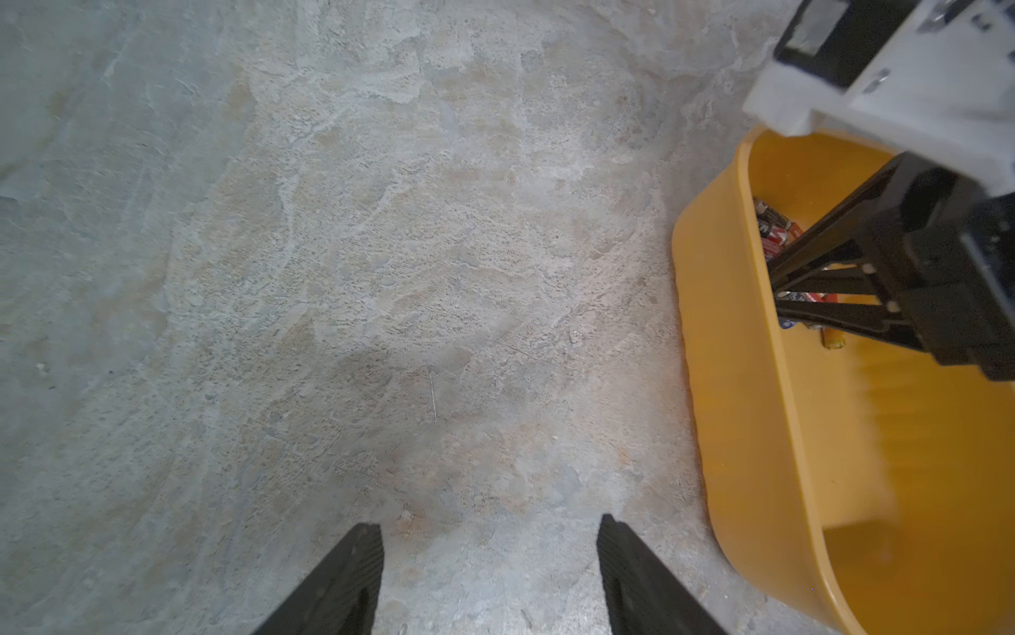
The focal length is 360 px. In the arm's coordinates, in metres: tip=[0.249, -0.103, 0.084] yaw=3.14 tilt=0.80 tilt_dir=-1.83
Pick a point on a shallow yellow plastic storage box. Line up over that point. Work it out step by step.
Shallow yellow plastic storage box: pixel (858, 444)
Going straight down, the gripper lands at: (455, 495)
Gap right in the image ≈ 0.260 m
Gap up in the image ≈ 0.020 m
Image right, in the arm's axes = (cos(yaw), sin(yaw)) = (cos(3.14), sin(3.14)) = (-1.000, 0.002)
Image up, in the arm's axes = (-sin(yaw), cos(yaw)) = (-0.002, -1.000)
Move = gap right · image right + gap up · image up = 0.260 · (-1.000, 0.002) + 0.020 · (-0.002, -1.000) = (-0.260, -0.019) m
New position = tip + move = (0.249, -0.103) + (-0.260, -0.019) = (-0.011, -0.122) m
Length of the move = √((-0.260)² + (-0.019)²) = 0.261 m
Already lined up (within 0.02 m)? 0.261 ≥ 0.02, so no
